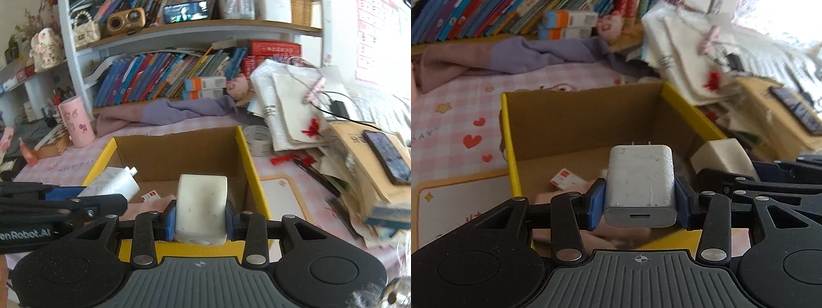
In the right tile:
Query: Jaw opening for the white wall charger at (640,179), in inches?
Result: 1.4 in.
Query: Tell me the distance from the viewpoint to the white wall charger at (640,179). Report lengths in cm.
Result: 12.8 cm.
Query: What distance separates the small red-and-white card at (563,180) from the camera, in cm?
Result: 29.5 cm.
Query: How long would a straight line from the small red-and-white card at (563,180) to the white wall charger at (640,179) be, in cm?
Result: 19.8 cm.
